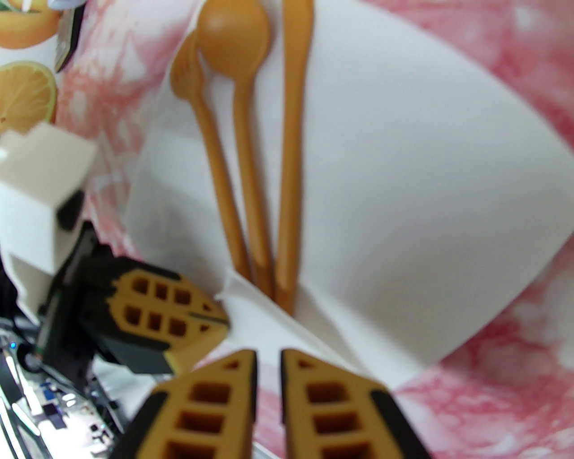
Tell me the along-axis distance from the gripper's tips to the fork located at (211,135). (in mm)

80 mm

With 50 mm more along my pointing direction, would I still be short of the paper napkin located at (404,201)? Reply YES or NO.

NO

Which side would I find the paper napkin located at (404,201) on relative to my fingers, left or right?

right

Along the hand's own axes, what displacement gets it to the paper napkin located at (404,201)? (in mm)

42 mm to the right, then 47 mm up, then 26 mm forward

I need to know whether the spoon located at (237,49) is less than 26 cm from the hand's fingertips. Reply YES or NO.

YES

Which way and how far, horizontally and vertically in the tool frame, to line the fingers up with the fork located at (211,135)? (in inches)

1.2 in to the left, then 2.2 in up

